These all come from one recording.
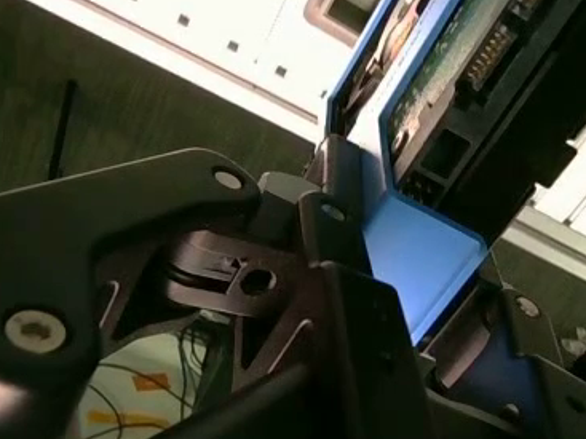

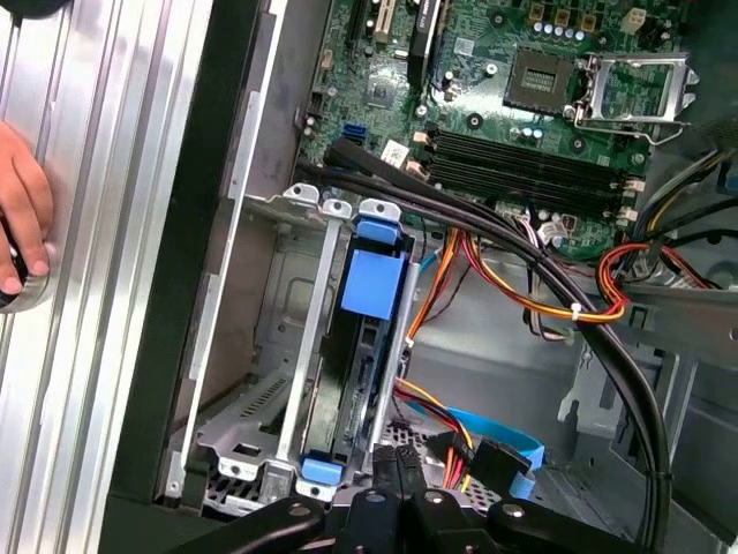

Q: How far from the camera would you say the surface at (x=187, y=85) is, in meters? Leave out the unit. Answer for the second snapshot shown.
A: 0.356
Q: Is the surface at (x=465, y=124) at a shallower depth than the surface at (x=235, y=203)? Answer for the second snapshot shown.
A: no
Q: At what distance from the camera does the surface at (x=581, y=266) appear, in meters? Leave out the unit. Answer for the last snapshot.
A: 0.328
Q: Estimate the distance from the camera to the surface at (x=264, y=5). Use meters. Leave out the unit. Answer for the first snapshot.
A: 0.474
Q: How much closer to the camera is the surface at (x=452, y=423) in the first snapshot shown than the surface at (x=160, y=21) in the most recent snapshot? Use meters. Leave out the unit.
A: 0.268
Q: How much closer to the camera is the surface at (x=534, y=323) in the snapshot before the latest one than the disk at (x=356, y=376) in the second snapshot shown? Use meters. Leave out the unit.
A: 0.080
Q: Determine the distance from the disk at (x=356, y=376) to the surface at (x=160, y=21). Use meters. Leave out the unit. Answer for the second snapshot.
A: 0.333
